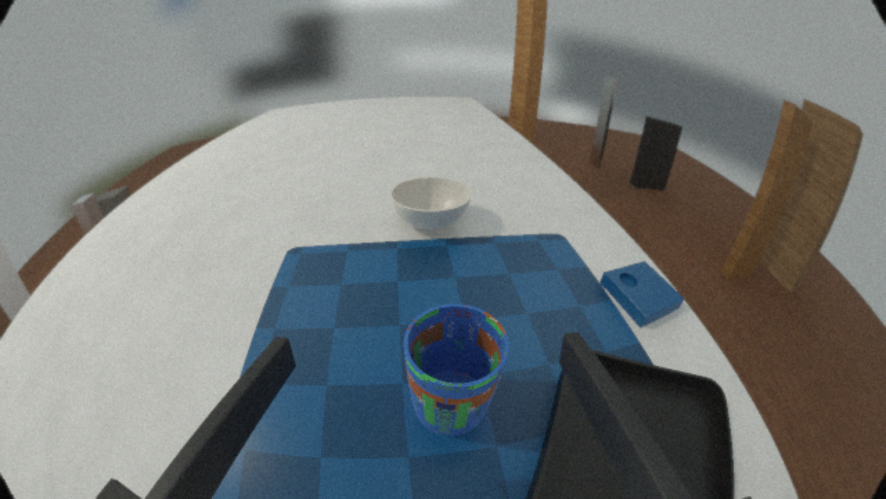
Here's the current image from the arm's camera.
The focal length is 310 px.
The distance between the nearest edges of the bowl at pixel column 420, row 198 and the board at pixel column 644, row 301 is 6.5 inches.
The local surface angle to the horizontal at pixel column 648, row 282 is 0°.
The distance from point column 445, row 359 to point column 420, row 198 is 9.9 inches.
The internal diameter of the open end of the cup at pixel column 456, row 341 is 1.9 inches.
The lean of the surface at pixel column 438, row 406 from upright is 1°.
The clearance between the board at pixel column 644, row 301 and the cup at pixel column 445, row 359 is 6.3 inches.
